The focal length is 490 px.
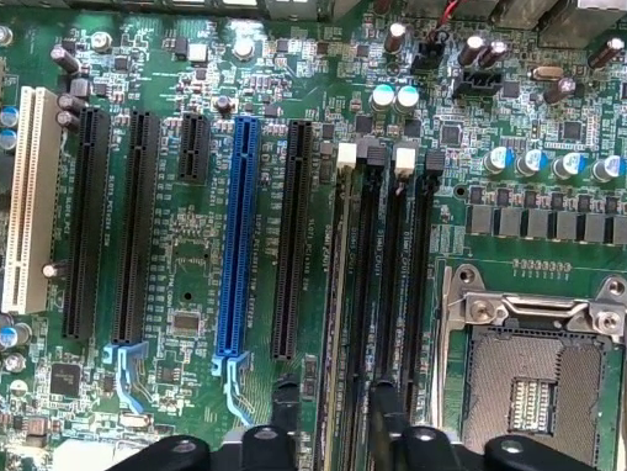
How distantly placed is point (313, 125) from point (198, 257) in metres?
0.068

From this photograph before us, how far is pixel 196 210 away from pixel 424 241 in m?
0.089

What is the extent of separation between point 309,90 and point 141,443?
0.503 feet

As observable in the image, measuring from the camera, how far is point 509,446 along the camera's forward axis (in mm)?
104

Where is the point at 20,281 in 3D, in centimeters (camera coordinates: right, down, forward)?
(-10.9, 1.7, 17.5)

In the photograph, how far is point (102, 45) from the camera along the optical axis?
19.5 centimetres

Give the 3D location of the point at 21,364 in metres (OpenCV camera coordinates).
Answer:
(-0.117, 0.051, 0.186)

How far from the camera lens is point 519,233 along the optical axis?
18.3cm

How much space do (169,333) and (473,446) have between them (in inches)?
4.90

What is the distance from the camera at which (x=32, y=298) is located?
179mm

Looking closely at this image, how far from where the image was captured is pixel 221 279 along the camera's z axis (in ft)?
0.619

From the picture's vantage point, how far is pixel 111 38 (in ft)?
0.642

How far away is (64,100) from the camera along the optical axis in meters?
0.183

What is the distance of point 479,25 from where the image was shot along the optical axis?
0.192m

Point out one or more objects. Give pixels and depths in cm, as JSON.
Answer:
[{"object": "ram", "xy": [336, 329], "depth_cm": 18.3}, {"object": "empty CPU socket", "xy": [537, 379], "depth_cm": 18.2}]
